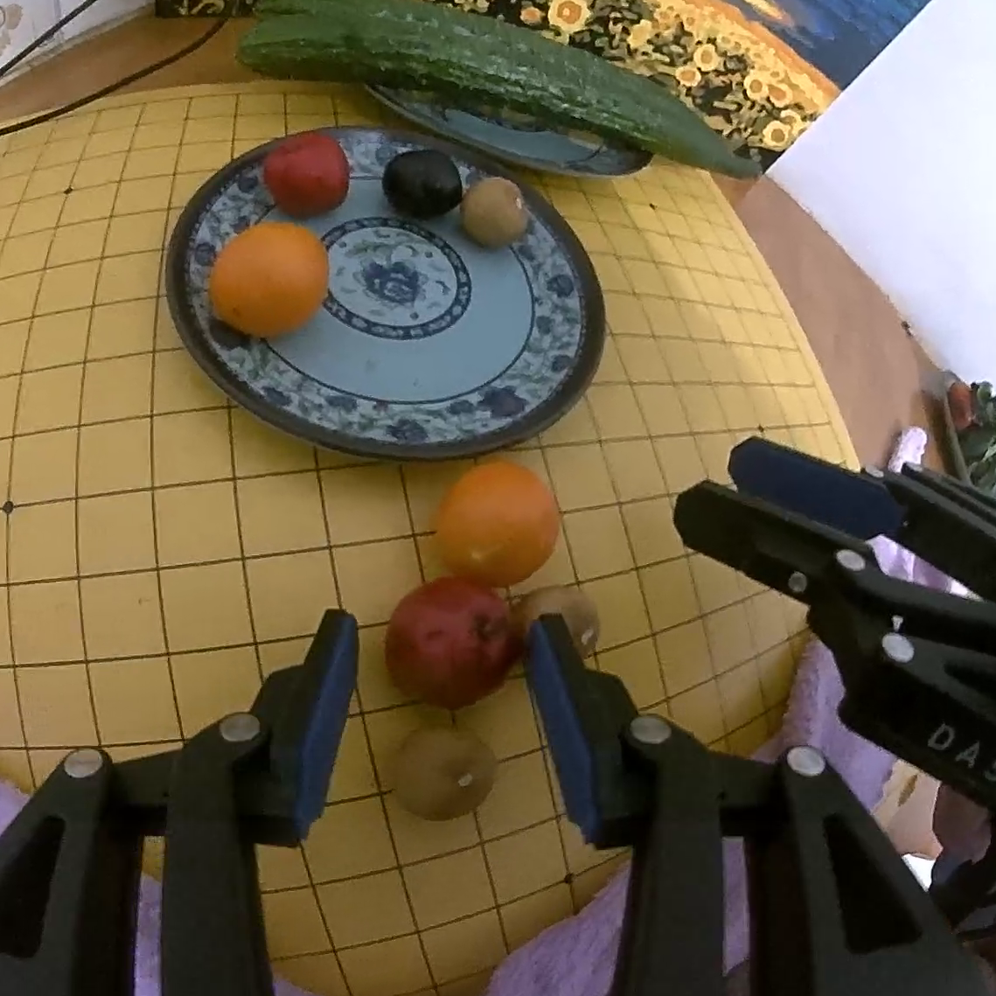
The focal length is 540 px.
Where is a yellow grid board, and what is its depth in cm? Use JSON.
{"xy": [104, 553], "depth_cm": 12.3}
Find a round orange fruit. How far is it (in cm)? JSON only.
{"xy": [269, 276], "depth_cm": 12.8}
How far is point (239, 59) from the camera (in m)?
0.160
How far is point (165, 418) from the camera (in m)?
0.139
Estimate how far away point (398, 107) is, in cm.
18.7
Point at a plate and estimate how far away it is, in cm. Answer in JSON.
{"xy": [440, 347], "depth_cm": 16.7}
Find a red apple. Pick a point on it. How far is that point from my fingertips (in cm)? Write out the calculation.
Where the fingertips would meet: at (437, 627), depth ~ 13.1 cm
Red apple: at (449, 639), depth ~ 11.2 cm
Ahead = object depth - fingertip depth = 11.2 - 13.1 = -1.9 cm
Right of the fingertips ~ 0.3 cm
Down from the fingertips ~ -0.2 cm
Total distance = sqrt(ahead**2 + right**2 + down**2) = sqrt((-1.9)**2 + 0.3**2 + (-0.2)**2) = 1.9 cm
